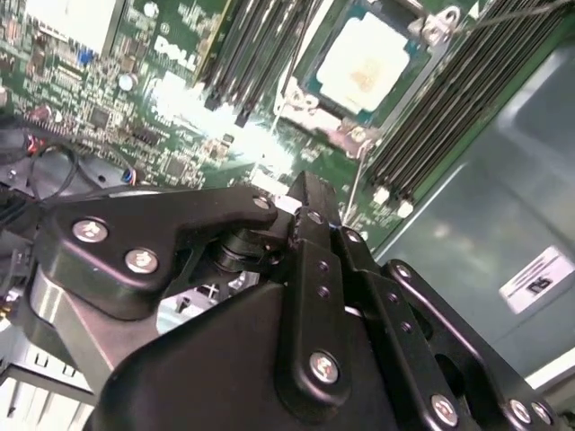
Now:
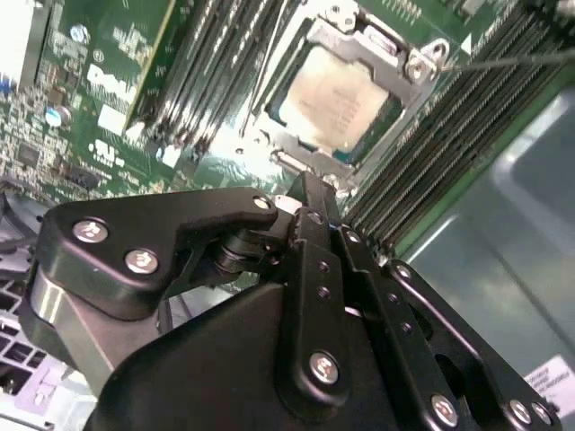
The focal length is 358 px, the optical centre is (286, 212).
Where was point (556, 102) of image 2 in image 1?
[552, 57]
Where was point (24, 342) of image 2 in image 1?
hidden
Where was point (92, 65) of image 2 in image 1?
[159, 37]
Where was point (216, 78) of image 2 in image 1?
[263, 45]
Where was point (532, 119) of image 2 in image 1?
[531, 74]
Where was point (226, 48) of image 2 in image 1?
[273, 19]
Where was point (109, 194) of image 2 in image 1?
[165, 152]
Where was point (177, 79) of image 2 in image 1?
[231, 46]
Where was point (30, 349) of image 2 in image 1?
hidden
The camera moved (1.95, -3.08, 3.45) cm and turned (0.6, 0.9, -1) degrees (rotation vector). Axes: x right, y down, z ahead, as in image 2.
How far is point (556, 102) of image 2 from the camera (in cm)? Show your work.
Match in image 1: (552, 57)
Lens distortion: small
With the camera's turn undone = (552, 57) rotated by (-0.6, -0.9, 1) degrees = (545, 68)
Disparity in y = 68 - 102 = -34 px
Pixels from centre = 68 - 212 = -144 px
Depth = (focal length · move down - pixels from centre · move ahead) / disparity = (358 · (-3.08) - (-144) · 3.45) / (-34) = (-1102.64 - (-496.8)) / (-34) = -605.84 / (-34) = 17.8 cm
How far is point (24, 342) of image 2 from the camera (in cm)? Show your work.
Match in image 1: hidden, so can't triangulate
Depth by eye ≈ 21.4 cm
